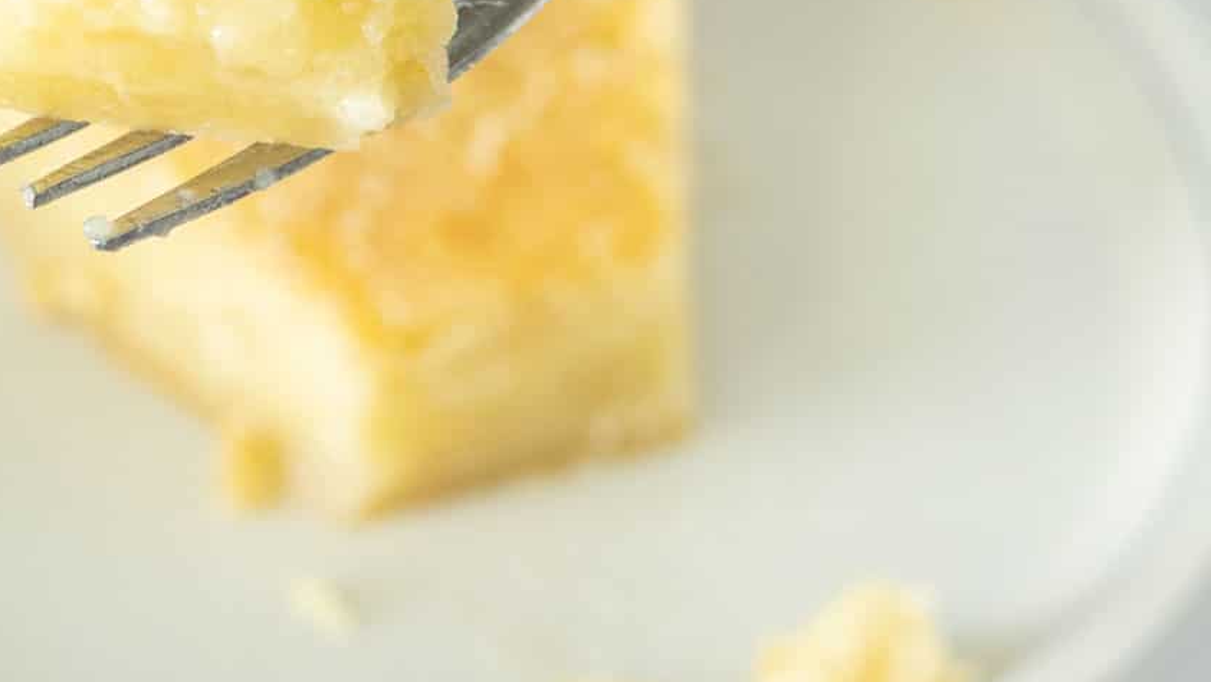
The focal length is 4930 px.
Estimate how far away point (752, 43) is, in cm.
47.6
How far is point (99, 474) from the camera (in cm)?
43.3
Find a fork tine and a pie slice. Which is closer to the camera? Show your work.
Fork tine: at (200, 194), depth ≈ 35.1 cm
Pie slice: at (404, 225), depth ≈ 43.5 cm
Comparison: 35.1 < 43.5
Answer: fork tine
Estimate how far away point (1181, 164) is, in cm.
45.2
